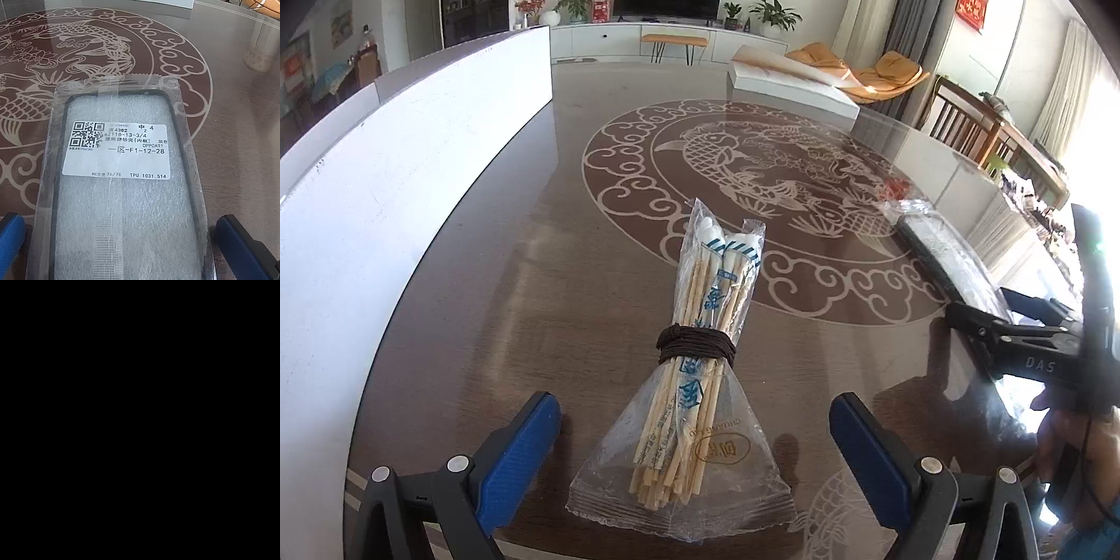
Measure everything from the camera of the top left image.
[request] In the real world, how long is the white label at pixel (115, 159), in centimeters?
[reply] It's 5.9 centimeters long.
